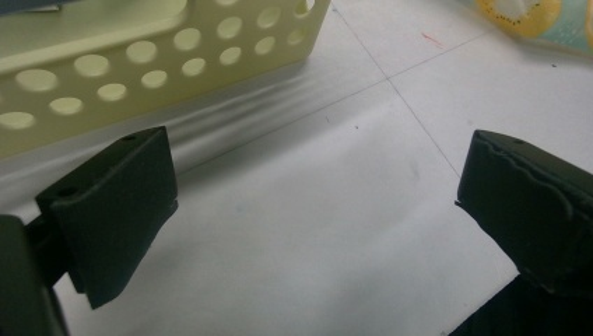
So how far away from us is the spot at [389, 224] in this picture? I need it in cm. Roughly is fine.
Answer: 13 cm
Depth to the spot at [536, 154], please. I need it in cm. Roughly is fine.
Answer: 7 cm
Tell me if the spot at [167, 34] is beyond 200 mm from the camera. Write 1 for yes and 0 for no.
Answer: 0
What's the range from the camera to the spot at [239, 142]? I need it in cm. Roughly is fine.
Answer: 13 cm
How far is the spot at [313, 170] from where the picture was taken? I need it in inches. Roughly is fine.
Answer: 5 in
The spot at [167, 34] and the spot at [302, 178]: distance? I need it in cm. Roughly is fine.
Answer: 7 cm
